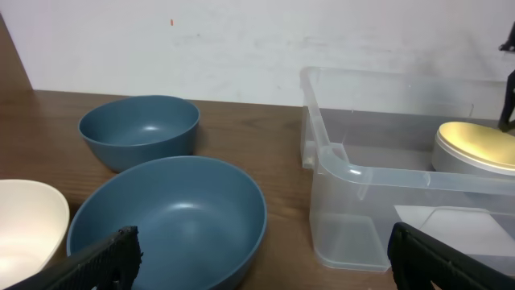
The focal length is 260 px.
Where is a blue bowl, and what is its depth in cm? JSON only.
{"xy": [138, 130], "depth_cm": 46.1}
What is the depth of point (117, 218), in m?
0.268
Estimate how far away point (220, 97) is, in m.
0.610
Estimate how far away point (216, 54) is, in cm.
55.6
